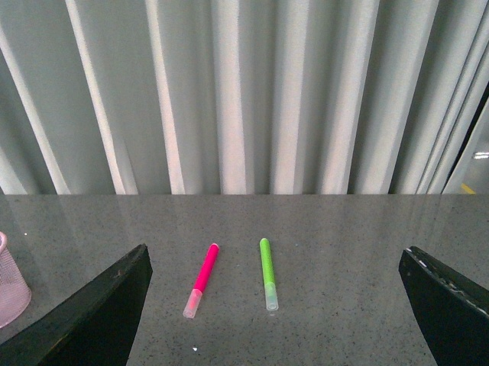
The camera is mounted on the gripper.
what correction lines the end effector up with the pink pen? horizontal and vertical
(Unit: centimetres) Use a full sentence. Answer: To face the pink pen head-on, the hand should translate 6.9 centimetres left and 26.3 centimetres down.
What distance separates the pink pen from the camera in centimetres? Use a full sentence. Answer: From the viewpoint of this photo, the pink pen is 43.3 centimetres away.
Forward gap along the approach axis between gripper tips and the green marker in centimetres? Use a full sentence. Answer: Along where the gripper points, the separation between its tips and the green marker is 24.9 centimetres.
Work out whether, in its camera frame, the gripper shifts up or down to point straight at the green marker. Use a full sentence. Answer: Pointing the TCP at the green marker means moving it in the image down.
